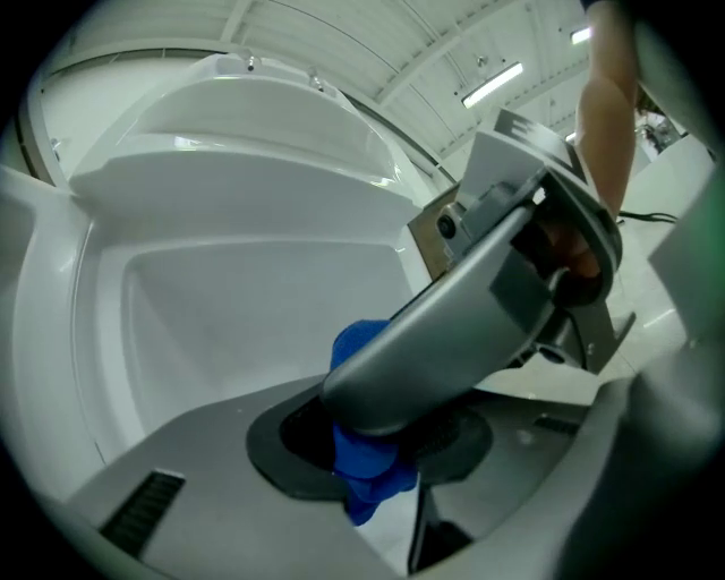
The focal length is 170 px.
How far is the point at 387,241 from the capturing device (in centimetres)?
19.8

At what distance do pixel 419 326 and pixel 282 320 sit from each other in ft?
0.742

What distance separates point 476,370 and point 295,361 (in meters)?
0.239

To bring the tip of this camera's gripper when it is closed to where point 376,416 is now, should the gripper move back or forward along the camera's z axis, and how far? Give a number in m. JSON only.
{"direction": "back", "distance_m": 0.054}

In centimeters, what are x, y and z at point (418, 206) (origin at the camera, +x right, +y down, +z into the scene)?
(5.9, -8.9, 17.1)

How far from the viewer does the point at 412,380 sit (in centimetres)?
6.1

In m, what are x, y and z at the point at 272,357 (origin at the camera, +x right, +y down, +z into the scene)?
(-0.130, 0.098, 0.217)

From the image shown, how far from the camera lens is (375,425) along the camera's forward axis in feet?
0.185

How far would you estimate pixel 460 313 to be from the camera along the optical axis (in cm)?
5.5

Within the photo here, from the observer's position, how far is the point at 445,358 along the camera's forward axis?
2.25 inches

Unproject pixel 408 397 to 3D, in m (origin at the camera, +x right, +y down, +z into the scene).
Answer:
(0.018, 0.045, 0.062)

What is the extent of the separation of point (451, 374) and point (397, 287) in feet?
0.506

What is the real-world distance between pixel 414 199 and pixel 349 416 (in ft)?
0.608

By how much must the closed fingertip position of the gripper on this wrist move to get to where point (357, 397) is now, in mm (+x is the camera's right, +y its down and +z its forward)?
(-10, -13, -53)

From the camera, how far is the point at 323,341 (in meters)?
0.256

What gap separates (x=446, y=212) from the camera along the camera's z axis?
118mm

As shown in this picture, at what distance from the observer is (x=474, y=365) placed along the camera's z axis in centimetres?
5.5

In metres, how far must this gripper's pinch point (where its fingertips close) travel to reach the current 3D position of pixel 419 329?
0.065

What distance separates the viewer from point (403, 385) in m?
0.062

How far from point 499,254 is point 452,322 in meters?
0.030

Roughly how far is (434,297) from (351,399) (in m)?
0.049

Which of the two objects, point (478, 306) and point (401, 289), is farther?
point (401, 289)

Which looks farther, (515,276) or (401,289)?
(401,289)

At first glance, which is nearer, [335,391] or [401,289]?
[335,391]
